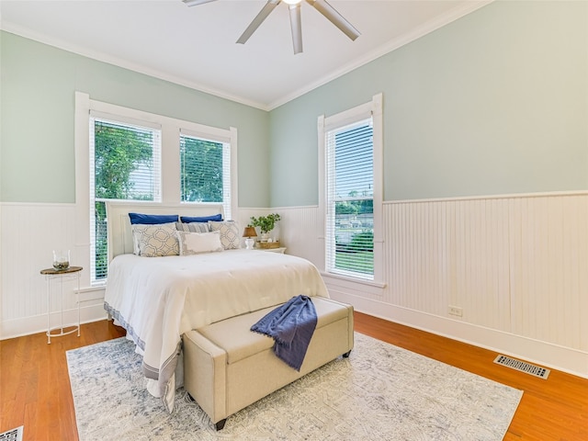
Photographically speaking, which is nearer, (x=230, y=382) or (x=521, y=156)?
(x=230, y=382)

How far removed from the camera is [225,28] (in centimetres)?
292

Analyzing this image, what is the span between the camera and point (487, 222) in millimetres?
2557

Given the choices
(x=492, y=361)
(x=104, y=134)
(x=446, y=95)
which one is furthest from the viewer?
(x=104, y=134)

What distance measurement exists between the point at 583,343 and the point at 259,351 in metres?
2.41

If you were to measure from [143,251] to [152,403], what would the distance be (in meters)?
1.65

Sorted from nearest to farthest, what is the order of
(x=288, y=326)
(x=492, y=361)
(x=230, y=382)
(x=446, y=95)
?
(x=230, y=382) → (x=288, y=326) → (x=492, y=361) → (x=446, y=95)

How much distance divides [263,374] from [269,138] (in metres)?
4.10

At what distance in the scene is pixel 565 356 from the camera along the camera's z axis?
7.12 feet

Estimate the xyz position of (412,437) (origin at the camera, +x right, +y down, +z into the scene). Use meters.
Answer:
(0.64, 1.18, 1.52)

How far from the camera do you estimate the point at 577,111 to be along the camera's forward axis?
6.95 feet

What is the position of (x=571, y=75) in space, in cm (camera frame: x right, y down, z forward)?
(211, -110, 214)

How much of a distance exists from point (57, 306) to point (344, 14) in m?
4.30

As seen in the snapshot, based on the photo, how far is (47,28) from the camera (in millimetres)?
2887

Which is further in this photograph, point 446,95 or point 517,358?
point 446,95

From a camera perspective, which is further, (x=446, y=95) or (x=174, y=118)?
(x=174, y=118)

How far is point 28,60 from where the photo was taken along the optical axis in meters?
2.93

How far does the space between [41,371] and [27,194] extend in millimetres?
1814

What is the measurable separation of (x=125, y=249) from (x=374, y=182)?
10.2ft

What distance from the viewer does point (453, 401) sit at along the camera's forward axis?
5.98 ft

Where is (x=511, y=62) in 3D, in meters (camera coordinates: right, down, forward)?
(1.87, -1.35, 2.42)

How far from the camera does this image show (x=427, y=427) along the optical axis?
1596 millimetres

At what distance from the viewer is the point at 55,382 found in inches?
80.7
